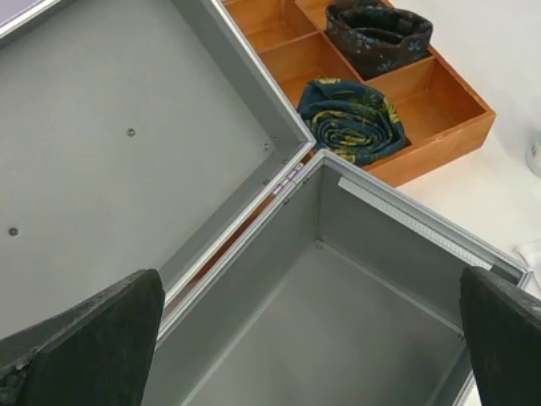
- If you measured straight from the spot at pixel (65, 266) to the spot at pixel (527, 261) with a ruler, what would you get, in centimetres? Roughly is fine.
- Close to 36 centimetres.
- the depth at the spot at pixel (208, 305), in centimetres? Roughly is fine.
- Maybe 32 centimetres.
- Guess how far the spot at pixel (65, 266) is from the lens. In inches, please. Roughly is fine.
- The spot at pixel (65, 266) sits about 12 inches away.
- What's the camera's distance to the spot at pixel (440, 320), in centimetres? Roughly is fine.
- Close to 40 centimetres.
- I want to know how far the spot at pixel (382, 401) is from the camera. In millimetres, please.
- Somewhere near 370 millimetres.
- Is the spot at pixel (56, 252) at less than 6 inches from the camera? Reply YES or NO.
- NO
